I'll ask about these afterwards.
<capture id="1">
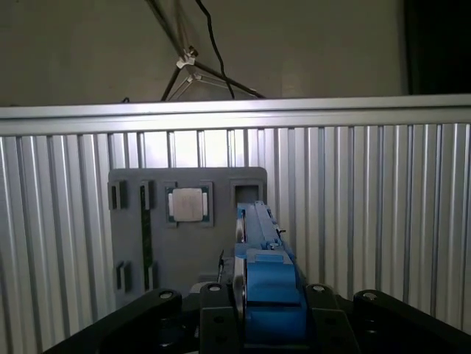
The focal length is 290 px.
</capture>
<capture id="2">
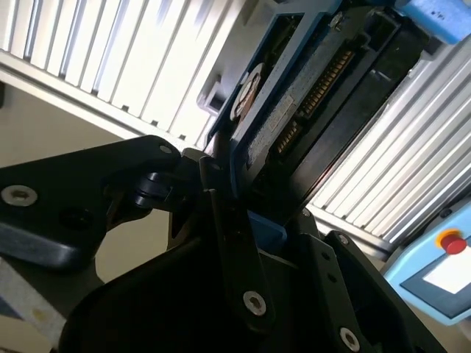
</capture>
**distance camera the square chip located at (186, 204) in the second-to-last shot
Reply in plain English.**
Maybe 366 millimetres.

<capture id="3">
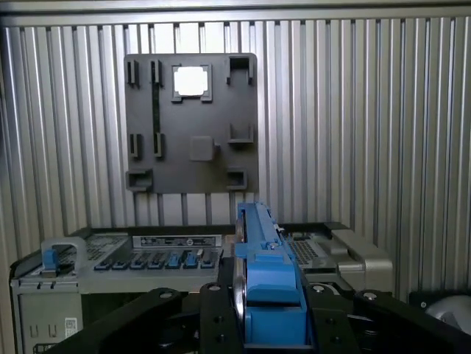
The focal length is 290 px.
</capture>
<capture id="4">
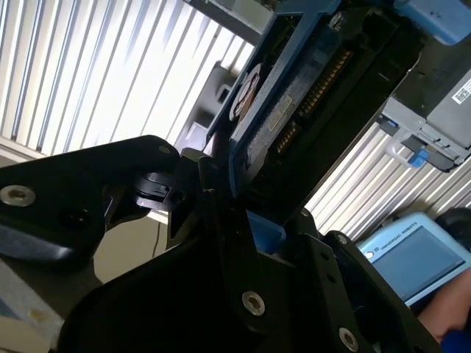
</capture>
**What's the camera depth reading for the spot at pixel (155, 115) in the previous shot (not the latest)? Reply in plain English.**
About 448 millimetres from the camera.

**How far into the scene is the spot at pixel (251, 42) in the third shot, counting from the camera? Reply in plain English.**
Depth: 454 millimetres.

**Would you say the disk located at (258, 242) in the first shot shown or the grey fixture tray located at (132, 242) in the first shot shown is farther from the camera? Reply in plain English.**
The grey fixture tray is more distant.

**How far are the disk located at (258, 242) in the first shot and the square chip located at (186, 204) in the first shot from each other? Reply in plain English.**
223 millimetres

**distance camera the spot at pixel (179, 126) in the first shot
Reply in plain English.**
The spot at pixel (179, 126) in the first shot sits about 378 millimetres away.

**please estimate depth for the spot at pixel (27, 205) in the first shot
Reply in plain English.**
Estimated at 385 millimetres.

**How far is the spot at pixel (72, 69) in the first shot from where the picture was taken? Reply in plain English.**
1153 millimetres from the camera.

